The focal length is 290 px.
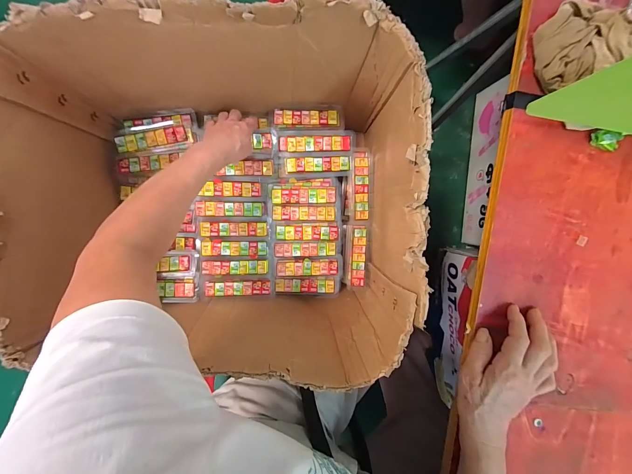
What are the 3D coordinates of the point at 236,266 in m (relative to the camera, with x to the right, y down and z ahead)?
(-0.153, 0.057, 0.554)

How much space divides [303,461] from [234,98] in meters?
0.543

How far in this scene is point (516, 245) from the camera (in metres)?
0.333

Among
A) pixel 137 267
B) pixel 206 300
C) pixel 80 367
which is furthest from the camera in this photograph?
pixel 206 300

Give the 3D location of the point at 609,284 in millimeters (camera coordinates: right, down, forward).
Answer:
(359, 58, 351)

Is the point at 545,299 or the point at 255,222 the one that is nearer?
the point at 545,299

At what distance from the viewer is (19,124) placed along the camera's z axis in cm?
34.4

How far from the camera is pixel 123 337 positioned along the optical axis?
0.694 ft

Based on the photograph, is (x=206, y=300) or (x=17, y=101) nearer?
(x=17, y=101)

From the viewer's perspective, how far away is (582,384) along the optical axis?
356 millimetres

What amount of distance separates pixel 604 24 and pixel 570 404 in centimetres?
43.2

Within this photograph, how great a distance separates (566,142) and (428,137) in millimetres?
151

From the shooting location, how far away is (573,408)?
0.360m

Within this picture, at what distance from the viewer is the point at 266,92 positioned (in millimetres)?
508

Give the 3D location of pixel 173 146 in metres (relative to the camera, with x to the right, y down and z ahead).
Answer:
(-0.260, -0.165, 0.524)

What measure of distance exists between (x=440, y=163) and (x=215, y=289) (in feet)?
3.014

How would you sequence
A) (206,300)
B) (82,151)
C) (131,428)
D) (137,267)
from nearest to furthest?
(131,428)
(137,267)
(82,151)
(206,300)

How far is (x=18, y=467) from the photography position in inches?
5.23

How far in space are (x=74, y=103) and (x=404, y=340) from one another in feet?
1.911

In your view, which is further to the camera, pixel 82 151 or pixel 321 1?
pixel 82 151

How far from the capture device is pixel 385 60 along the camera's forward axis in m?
0.404

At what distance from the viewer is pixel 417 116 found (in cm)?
35.8

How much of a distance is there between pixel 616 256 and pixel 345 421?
44.8 cm
